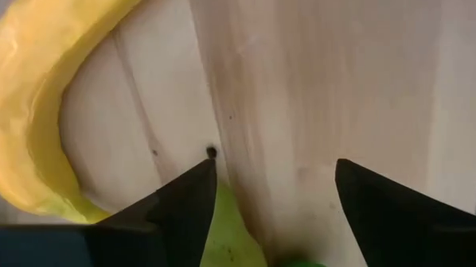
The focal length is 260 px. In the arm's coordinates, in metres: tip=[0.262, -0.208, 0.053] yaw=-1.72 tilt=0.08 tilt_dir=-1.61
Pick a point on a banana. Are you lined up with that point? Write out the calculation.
Banana: pixel (43, 102)
Where the gripper would land: (260, 127)
Error right in the image ≈ -0.113 m
Error up in the image ≈ 0.024 m
Image right, in the arm's axes = (cos(yaw), sin(yaw)) = (cos(-1.72), sin(-1.72)) = (-0.149, -0.989)
Image up, in the arm's axes = (-sin(yaw), cos(yaw)) = (0.989, -0.149)
Move = error right × image right + error up × image up = -0.113 × (-0.149, -0.989) + 0.024 × (0.989, -0.149) = (0.041, 0.108) m
Goal = tip + move = (0.262, -0.208) + (0.041, 0.108) = (0.303, -0.100) m
Distance to move = √(0.041² + 0.108²) = 0.116 m
Lined up (within 0.02 m)? 0.116 ≥ 0.02, so no
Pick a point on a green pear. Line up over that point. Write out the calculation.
Green pear: pixel (227, 237)
Where the gripper would land: (260, 127)
Error right in the image ≈ -0.023 m
Error up in the image ≈ -0.056 m
Image right, in the arm's axes = (cos(yaw), sin(yaw)) = (cos(-1.72), sin(-1.72)) = (-0.149, -0.989)
Image up, in the arm's axes = (-sin(yaw), cos(yaw)) = (0.989, -0.149)
Move = error right × image right + error up × image up = -0.023 × (-0.149, -0.989) + (-0.056) × (0.989, -0.149) = (-0.052, 0.031) m
Goal = tip + move = (0.262, -0.208) + (-0.052, 0.031) = (0.210, -0.177) m
Distance to move = √((-0.052)² + 0.031²) = 0.061 m
Lined up before moving (within 0.02 m)? 0.061 ≥ 0.02, so no
